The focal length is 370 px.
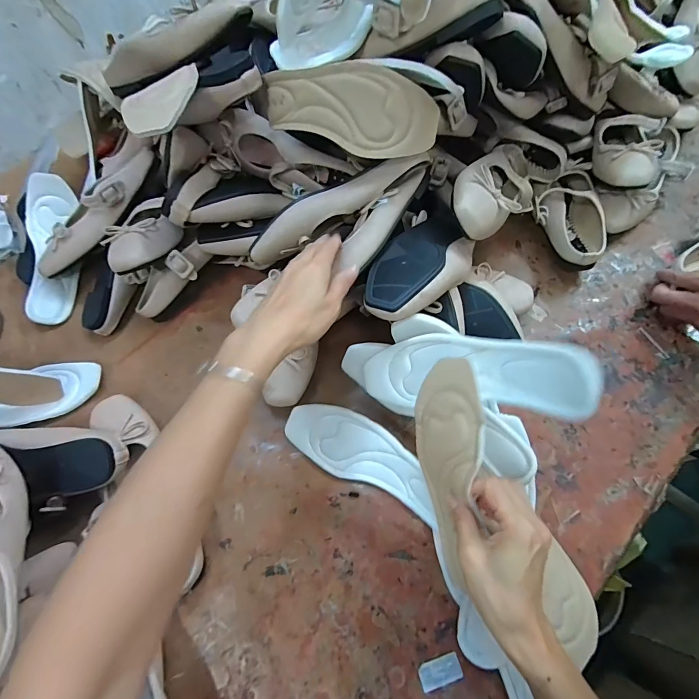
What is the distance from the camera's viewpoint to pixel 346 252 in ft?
1.325

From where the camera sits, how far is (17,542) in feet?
0.976

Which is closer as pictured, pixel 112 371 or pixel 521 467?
pixel 521 467

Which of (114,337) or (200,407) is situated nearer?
(200,407)

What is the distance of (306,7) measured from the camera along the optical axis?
40.0 centimetres

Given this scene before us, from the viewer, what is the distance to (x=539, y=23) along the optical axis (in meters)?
0.367

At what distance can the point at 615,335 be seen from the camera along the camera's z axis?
48.9 centimetres

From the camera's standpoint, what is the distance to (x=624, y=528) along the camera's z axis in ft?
1.299

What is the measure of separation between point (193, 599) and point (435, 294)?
41.5 centimetres

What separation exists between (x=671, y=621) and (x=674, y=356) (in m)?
0.724

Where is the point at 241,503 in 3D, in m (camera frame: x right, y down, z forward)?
(-0.126, 0.180, 0.426)

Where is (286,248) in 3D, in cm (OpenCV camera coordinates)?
(-7.6, -12.1, 43.6)

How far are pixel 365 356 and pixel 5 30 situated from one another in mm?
871

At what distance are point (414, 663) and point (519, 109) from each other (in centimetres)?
63.3

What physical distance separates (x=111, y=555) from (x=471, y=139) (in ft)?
2.162

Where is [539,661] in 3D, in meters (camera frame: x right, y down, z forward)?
(0.143, 0.235, 0.275)

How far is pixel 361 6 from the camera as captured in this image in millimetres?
413

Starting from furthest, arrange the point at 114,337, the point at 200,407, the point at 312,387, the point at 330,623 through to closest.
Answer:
the point at 114,337 → the point at 312,387 → the point at 330,623 → the point at 200,407

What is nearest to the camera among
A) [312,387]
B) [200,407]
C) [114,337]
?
[200,407]

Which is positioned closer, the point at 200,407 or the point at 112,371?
the point at 200,407

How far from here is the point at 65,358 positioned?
1.717ft

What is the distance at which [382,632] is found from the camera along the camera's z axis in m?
0.369

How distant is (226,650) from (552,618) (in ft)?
1.070
